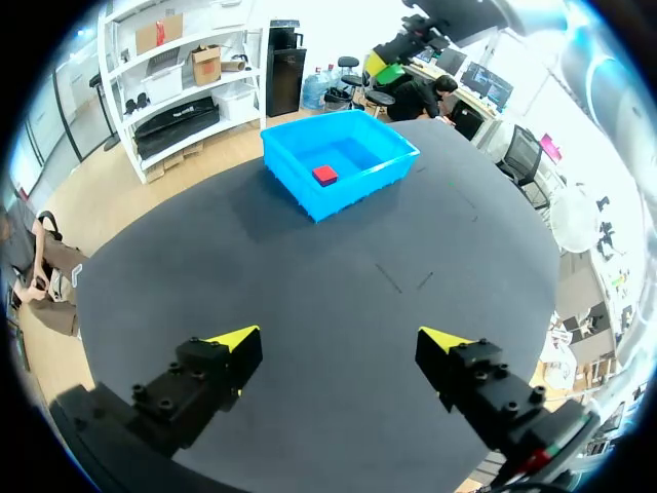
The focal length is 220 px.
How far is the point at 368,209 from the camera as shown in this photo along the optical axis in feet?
1.12

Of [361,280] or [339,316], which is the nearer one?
[339,316]

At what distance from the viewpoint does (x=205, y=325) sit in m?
0.21

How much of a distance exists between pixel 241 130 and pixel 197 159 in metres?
0.48

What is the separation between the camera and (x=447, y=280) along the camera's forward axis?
11.95 inches

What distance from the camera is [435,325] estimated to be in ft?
0.87

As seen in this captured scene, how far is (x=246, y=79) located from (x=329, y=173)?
183.5 cm

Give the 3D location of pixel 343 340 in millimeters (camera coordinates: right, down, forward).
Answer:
(6, 103, 235)

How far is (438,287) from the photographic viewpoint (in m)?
0.30

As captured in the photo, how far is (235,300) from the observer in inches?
9.16

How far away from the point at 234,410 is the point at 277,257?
199mm

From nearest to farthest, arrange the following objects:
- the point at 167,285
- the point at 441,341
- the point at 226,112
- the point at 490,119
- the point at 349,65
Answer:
the point at 441,341 → the point at 167,285 → the point at 226,112 → the point at 490,119 → the point at 349,65

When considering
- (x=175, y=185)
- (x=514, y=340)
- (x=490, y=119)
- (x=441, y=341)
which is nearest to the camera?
(x=441, y=341)

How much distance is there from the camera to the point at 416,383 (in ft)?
0.72

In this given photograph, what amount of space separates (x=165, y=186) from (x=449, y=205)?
1675 mm

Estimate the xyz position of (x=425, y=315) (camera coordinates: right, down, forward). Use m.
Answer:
(0.119, 0.088, 0.270)

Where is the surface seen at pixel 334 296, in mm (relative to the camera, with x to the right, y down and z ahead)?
(-5, 55, 260)

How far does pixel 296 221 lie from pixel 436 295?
0.758ft

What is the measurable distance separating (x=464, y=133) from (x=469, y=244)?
7.826ft

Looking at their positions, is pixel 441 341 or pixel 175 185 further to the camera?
pixel 175 185

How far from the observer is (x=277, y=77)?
1.33m

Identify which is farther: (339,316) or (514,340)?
(514,340)

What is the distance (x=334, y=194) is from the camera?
272mm
